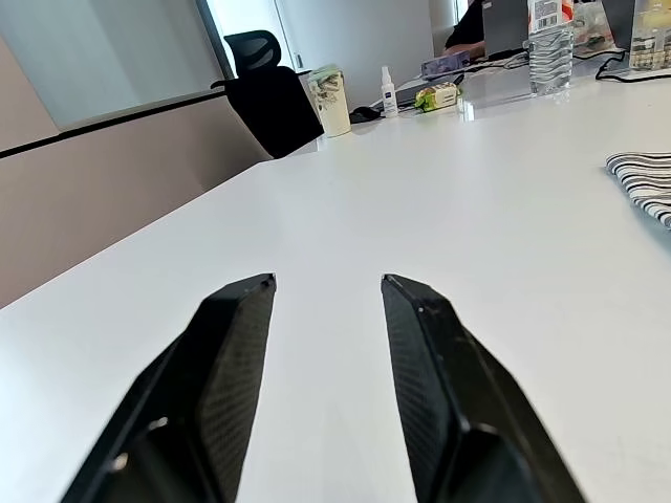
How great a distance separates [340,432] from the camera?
147 millimetres

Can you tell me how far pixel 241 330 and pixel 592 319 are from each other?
0.174 meters

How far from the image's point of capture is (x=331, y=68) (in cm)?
75.7

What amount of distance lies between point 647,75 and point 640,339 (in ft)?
1.865

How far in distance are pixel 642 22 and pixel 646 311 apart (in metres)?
0.638

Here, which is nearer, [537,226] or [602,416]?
[602,416]

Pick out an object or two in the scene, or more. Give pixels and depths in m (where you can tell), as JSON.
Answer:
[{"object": "black office chair", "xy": [267, 88]}, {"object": "water bottle", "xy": [549, 47]}, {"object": "cup", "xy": [331, 99], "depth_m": 0.782}]

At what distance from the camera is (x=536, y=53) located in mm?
545

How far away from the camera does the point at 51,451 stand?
0.194m

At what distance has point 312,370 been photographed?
0.184 m

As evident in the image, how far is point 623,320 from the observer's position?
15.3 cm

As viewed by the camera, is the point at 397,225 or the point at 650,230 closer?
the point at 650,230

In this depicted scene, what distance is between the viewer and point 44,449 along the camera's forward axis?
0.197m

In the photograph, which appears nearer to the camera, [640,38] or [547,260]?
[547,260]

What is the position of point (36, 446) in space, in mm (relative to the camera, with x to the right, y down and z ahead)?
(-194, 116, 200)

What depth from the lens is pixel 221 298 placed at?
0.073m

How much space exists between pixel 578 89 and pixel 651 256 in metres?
0.477

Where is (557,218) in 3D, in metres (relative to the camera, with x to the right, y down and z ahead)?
(0.164, -0.037, 0.237)
